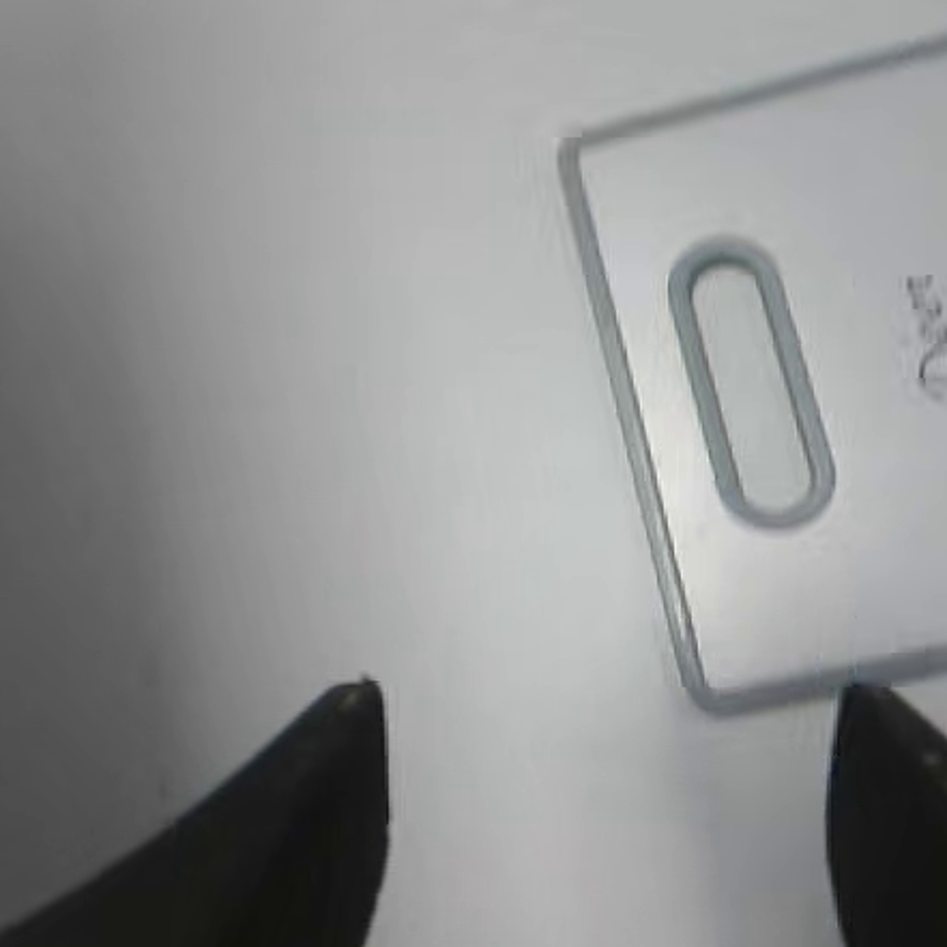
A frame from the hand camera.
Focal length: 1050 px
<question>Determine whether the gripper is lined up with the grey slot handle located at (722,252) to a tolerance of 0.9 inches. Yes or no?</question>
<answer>No</answer>
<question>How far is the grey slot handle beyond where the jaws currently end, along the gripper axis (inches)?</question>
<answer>10.9</answer>
